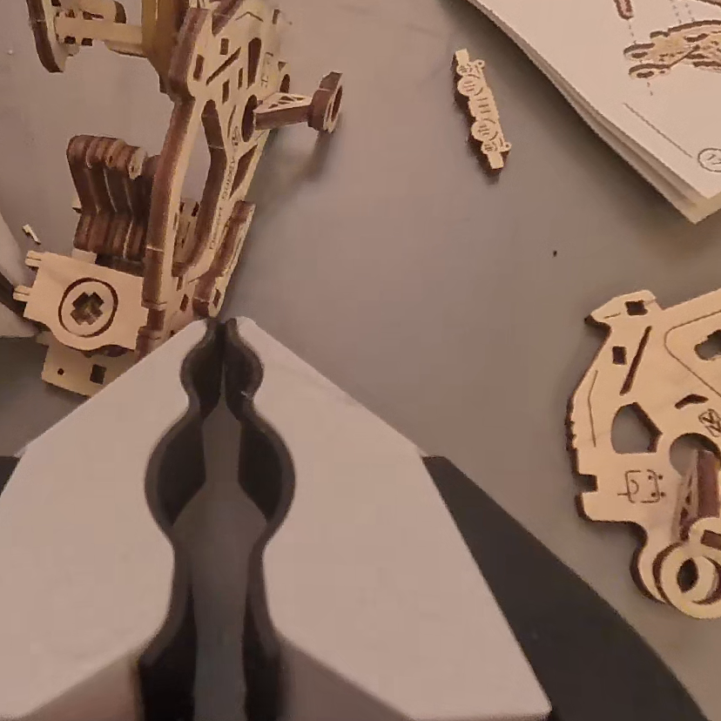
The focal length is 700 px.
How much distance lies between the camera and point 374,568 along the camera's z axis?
0.261ft

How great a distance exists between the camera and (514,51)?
0.185 metres

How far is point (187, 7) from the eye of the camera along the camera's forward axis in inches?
4.70

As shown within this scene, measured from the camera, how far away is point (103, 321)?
0.139 meters

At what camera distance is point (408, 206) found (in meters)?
0.171

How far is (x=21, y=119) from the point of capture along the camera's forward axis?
0.558 ft

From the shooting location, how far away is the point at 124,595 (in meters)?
0.070

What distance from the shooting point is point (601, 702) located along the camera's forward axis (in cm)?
7.0

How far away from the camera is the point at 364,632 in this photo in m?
0.072
